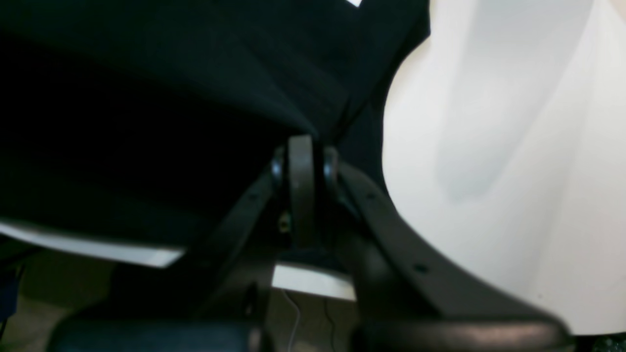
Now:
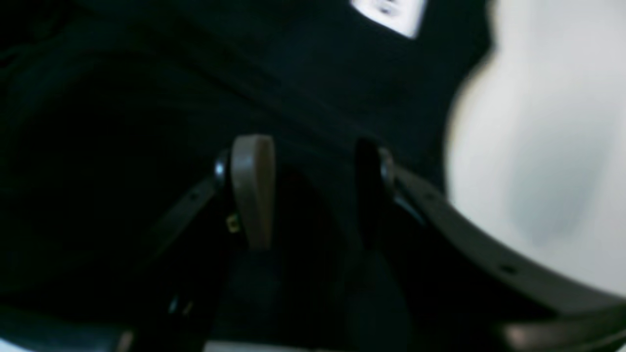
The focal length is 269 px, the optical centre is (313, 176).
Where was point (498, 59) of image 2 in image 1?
[437, 51]
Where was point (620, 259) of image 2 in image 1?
[520, 218]
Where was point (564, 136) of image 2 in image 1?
[483, 118]
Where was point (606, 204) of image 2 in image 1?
[512, 174]
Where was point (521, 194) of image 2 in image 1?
[448, 160]
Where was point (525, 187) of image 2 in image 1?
[451, 155]
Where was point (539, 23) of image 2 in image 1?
[470, 27]
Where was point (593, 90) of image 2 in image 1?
[507, 85]
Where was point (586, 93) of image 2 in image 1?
[501, 86]
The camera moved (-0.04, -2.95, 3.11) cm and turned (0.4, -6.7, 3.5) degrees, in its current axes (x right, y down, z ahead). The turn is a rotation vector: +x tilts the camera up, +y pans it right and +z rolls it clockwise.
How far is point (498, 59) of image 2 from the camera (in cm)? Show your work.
In image 1: (437, 51)
Lens distortion: small
Corrected for the turn = (437, 51) rotated by (-0.4, 6.7, -3.5) degrees = (468, 37)
Parallax in x = 468 - 498 = -30 px
Pixels from centre = 468 - 313 = 155 px
Depth = (focal length * move right - pixels from centre * move ahead) / parallax = (269 * (-0.04) - 155 * 3.11) / (-30) = (-10.76 - 482.05) / (-30) = -492.81 / (-30) = 16.4 cm
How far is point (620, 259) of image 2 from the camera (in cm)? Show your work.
In image 1: (520, 218)
Lens distortion: too large to triangulate
Depth: about 17.6 cm
